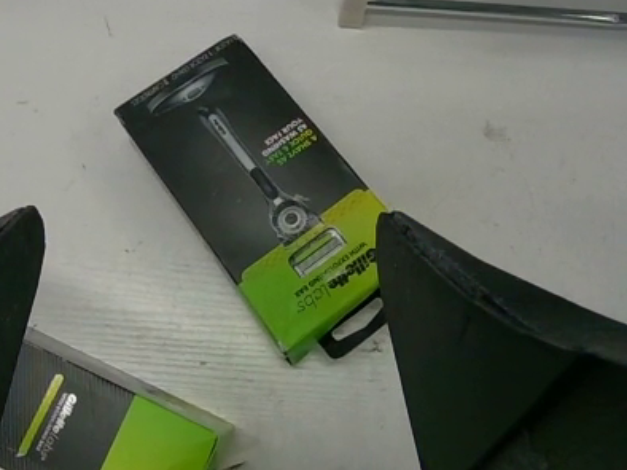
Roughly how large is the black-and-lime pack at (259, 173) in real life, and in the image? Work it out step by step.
Real size: about 20.0 cm
Edge pixels: (183, 65), (370, 332)
Size in the image = sqrt((370 - 183)^2 + (332 - 65)^2) = 326 px
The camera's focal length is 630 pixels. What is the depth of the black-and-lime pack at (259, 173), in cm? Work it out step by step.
Depth = focal length * real size / size in the image = 630 * 20.0 / 326 = 38.7 cm
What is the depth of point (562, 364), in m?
0.067
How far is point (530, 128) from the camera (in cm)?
43.5
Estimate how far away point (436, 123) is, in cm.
44.0
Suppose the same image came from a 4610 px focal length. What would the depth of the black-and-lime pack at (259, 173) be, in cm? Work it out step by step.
Depth = focal length * real size / size in the image = 4610 * 20.0 / 326 = 282.8 cm
